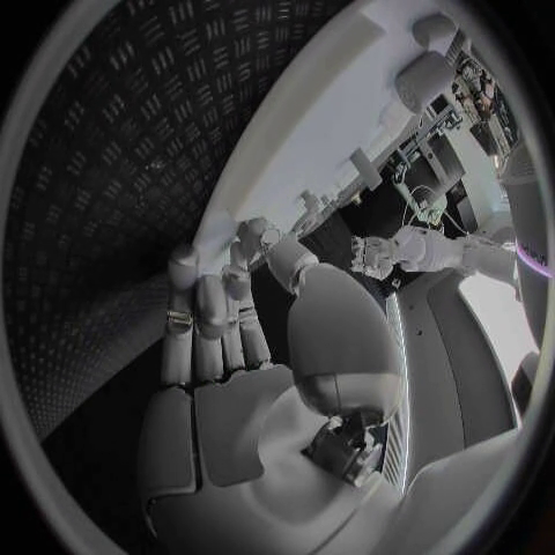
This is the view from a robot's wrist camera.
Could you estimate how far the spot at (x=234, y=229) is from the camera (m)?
I'd estimate 0.126 m.

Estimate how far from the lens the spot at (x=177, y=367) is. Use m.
0.074 m or so.

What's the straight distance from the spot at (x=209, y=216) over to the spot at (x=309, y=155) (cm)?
About 6.7 cm apart.

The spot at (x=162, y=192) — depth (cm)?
I'd estimate 5.6 cm.

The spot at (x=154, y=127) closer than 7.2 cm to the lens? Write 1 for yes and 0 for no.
1

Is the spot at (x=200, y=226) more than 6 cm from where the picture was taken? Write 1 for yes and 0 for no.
1

